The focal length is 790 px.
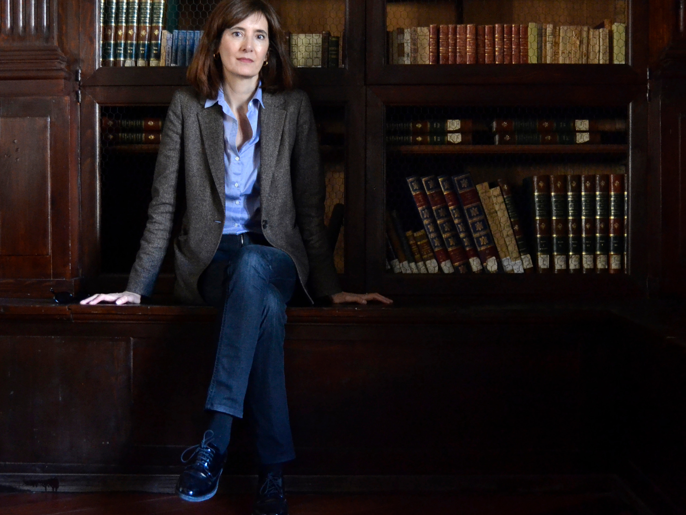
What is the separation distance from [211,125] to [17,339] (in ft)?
2.69

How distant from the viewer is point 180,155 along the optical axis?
2376 mm

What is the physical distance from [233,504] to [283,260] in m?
0.66

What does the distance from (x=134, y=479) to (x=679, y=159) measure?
189 cm

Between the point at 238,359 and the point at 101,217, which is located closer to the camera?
the point at 238,359

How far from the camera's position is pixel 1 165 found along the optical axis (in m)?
2.55

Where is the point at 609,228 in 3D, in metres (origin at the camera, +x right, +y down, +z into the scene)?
(0.87, -0.10, 2.55)

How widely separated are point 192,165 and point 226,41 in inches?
14.6

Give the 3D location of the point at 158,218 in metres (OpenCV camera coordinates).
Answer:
(-0.53, -0.11, 2.31)

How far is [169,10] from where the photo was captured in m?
2.66

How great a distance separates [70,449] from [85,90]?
113 centimetres

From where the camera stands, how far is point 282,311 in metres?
2.02

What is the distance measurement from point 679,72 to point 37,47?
2011 millimetres

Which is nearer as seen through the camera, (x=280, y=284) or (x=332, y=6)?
(x=280, y=284)

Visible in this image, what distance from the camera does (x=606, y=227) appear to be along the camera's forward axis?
8.38ft

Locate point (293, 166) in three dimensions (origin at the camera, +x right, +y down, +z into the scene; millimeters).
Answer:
(-147, -275, 2396)

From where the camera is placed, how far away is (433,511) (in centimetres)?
203

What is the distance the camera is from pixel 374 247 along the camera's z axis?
2559 mm

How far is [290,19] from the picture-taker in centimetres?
266

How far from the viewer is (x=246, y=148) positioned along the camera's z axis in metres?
2.34
